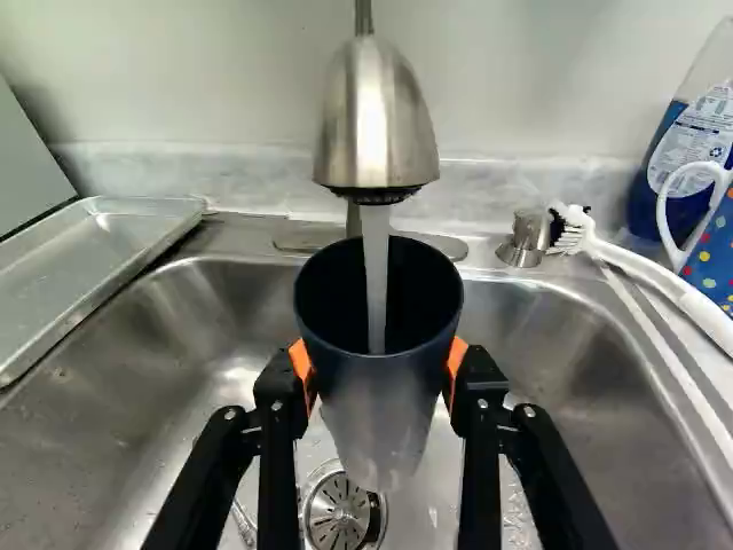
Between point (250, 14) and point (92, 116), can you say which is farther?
point (92, 116)

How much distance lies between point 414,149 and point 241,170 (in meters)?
0.40

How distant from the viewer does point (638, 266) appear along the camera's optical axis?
296mm

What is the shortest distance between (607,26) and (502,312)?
0.33m

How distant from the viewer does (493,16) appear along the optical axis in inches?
11.20

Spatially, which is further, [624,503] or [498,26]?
[498,26]

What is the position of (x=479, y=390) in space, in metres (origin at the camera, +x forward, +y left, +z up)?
(0.121, -0.045, -0.046)

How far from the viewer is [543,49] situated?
0.30m

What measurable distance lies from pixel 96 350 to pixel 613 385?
52.2cm

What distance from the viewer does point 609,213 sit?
370 mm

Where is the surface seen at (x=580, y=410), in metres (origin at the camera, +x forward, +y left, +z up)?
(0.312, -0.235, -0.144)

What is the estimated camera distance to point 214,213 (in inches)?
17.31

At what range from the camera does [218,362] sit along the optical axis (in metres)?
0.42

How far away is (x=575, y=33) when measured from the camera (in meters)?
0.28

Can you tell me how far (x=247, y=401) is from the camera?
413mm

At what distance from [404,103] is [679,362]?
0.32 meters

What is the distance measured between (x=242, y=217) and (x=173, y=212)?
108 mm

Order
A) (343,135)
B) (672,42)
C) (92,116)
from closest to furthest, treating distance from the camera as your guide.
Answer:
1. (343,135)
2. (672,42)
3. (92,116)

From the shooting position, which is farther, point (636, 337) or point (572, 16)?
point (572, 16)

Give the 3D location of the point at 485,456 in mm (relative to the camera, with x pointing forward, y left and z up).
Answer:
(100, -40, -63)

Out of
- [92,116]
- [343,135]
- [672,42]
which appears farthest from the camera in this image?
[92,116]

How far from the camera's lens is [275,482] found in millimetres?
92

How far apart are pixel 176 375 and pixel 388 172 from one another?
0.43 meters
